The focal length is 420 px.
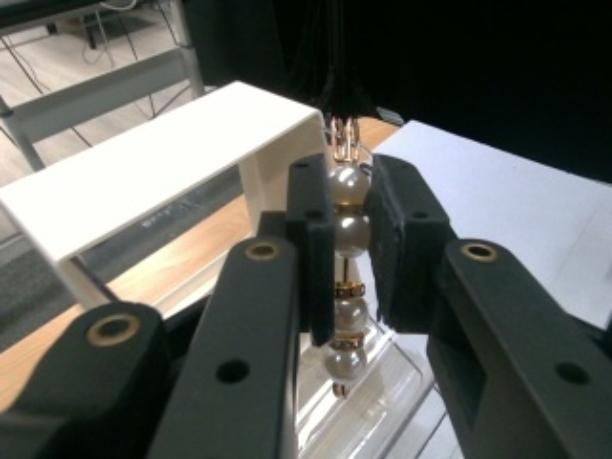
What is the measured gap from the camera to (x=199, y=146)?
19.0cm

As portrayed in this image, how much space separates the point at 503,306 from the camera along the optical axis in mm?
63

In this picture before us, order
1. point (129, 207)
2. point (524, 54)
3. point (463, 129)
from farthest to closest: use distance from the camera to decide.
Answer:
point (463, 129)
point (524, 54)
point (129, 207)

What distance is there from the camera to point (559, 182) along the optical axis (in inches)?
21.68

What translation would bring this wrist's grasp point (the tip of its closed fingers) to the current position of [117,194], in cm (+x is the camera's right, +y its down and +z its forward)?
(-8.3, -0.9, 5.9)

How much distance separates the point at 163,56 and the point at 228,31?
28.4 cm

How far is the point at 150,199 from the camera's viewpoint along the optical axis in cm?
16.2

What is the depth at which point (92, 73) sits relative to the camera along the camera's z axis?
2384mm

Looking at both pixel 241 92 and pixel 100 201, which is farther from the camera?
pixel 241 92

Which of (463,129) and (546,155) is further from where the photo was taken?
(463,129)

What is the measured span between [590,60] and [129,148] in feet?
4.087

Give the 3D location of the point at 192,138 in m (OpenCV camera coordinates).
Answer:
(-0.053, -0.042, 0.196)

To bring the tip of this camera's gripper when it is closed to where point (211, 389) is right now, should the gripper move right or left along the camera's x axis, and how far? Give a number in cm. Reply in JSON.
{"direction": "left", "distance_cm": 2.0}

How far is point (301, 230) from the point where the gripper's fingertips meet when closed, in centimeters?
2.4

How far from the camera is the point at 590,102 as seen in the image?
1090mm

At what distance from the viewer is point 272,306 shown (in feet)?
0.214

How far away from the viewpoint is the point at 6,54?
8.860 ft

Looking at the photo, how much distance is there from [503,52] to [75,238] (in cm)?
133.1

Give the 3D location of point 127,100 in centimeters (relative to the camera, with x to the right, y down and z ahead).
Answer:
(-71.4, -51.7, 167.8)

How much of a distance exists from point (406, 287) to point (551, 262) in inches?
17.32

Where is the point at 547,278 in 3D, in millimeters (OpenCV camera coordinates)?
(258, 52, 433)

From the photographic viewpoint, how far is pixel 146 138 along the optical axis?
0.653 feet

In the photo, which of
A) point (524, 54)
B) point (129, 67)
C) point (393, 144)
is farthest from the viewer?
point (129, 67)

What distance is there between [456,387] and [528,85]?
1344mm

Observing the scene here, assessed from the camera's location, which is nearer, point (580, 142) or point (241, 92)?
point (241, 92)

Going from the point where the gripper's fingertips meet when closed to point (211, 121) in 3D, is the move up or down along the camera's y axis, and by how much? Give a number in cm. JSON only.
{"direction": "up", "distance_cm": 4.9}

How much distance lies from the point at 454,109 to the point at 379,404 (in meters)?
1.265
